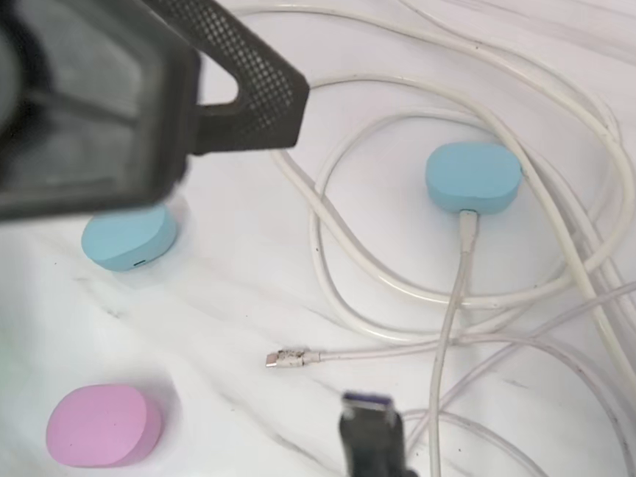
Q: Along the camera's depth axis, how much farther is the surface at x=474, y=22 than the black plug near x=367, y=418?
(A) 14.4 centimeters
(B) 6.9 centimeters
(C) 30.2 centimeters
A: C
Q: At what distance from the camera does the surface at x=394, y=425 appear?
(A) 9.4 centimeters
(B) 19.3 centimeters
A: A
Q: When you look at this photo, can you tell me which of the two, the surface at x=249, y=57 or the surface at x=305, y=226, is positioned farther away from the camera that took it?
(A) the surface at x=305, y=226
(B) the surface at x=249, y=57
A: A
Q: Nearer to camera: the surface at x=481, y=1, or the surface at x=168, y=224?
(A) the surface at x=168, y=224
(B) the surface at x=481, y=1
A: A
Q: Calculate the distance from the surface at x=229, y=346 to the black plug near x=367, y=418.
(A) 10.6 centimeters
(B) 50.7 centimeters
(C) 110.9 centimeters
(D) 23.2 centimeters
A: D
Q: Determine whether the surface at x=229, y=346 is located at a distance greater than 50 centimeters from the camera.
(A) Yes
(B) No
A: B
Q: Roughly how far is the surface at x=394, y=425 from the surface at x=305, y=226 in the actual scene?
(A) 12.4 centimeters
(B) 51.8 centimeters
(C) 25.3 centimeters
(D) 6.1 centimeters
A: C
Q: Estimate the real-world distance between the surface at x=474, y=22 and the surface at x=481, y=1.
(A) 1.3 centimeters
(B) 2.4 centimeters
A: B
